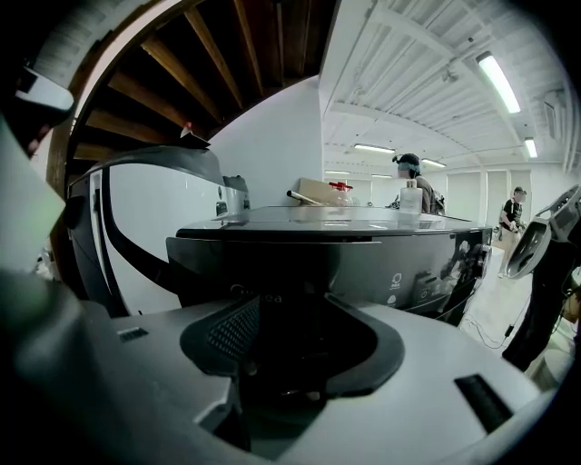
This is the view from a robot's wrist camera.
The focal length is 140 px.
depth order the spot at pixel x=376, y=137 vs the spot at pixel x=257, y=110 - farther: The spot at pixel x=376, y=137.
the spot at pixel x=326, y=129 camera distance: 2.76 metres.
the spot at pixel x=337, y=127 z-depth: 2.62 metres.
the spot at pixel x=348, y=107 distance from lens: 1.80 metres.
